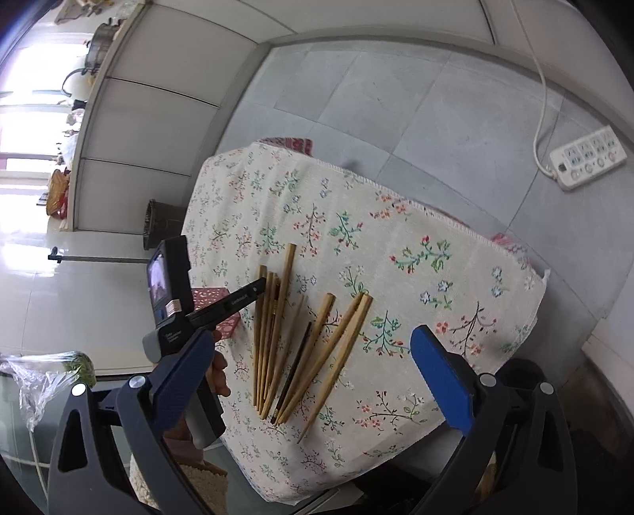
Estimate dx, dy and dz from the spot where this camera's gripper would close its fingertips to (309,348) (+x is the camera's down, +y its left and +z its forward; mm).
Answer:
(65, 5, 144)

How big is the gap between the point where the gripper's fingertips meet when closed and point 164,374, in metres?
0.081

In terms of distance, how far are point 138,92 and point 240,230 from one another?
1.025 metres

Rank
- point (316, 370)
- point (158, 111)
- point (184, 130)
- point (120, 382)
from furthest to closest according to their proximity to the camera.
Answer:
point (184, 130), point (158, 111), point (120, 382), point (316, 370)

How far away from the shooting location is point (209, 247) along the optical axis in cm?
45.7

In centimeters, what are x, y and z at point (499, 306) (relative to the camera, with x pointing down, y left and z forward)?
(3.4, -14.2, 14.3)

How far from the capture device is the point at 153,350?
18.1cm

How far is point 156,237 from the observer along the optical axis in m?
0.981

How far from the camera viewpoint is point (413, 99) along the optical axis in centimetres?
44.6

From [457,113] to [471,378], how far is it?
0.534 m

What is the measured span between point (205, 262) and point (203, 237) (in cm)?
5.6

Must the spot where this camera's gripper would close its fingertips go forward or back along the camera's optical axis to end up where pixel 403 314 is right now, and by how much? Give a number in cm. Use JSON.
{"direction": "forward", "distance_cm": 7.0}

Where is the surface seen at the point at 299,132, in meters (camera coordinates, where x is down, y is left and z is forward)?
(-0.416, 0.042, 0.706)

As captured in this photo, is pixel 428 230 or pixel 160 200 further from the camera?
pixel 160 200

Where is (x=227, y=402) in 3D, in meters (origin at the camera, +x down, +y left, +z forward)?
(0.292, 0.178, 0.426)

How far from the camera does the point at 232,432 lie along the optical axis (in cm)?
41.7

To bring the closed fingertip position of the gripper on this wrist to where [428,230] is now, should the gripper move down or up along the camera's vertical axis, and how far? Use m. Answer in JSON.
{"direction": "up", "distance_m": 0.063}

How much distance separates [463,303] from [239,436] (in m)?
0.485

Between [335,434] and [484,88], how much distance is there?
0.679 meters

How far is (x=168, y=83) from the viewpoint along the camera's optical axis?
751mm

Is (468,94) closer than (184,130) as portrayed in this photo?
Yes

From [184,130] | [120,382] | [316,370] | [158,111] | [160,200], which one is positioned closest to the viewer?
[316,370]

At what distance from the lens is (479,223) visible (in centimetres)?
36.7

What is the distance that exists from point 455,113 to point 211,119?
111.6 cm

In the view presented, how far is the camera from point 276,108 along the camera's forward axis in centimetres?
80.7

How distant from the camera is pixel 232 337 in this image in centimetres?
40.4

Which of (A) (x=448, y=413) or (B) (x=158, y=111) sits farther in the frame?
(B) (x=158, y=111)
